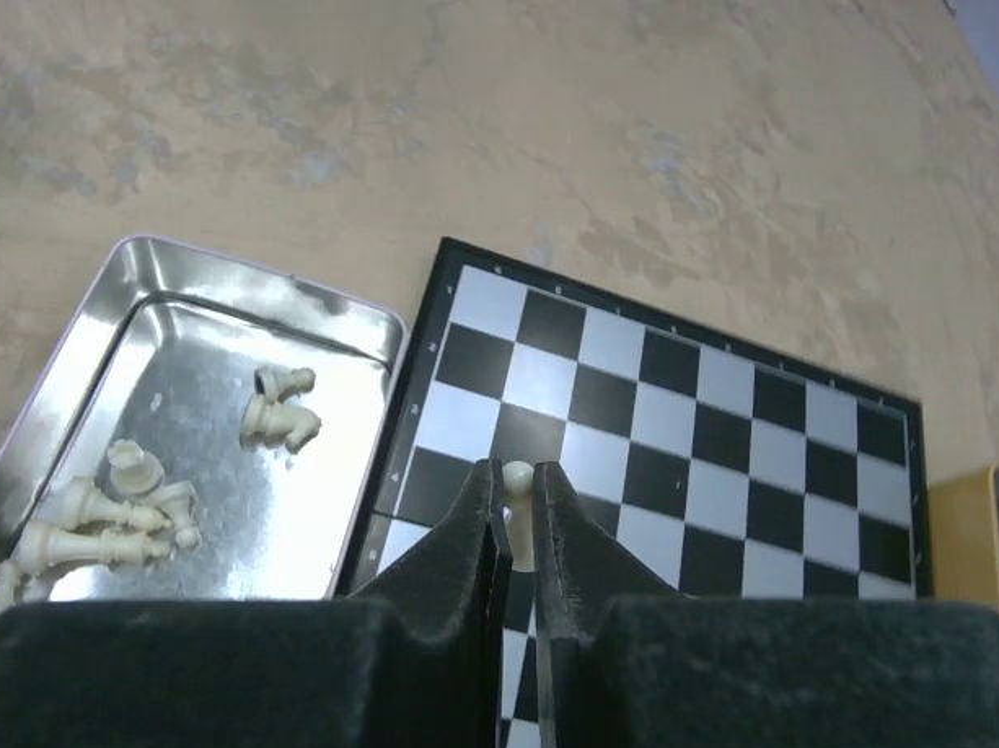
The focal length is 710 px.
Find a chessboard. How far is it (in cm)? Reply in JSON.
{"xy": [735, 455], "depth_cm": 34.4}
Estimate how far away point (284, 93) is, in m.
0.371
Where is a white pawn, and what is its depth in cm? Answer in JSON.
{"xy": [7, 579], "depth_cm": 24.3}
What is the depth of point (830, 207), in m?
0.462
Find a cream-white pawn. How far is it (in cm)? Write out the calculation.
Position in the image: (276, 422)
Opposite edges: (245, 414), (316, 434)
Size in the image = sqrt((316 - 245)^2 + (434 - 414)^2) = 74 px
Physical size ≈ 2.9 cm
Distance from the camera = focal length * physical size / size in the image = 710 * 2.9 / 74 = 27.8 cm
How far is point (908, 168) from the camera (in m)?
0.503
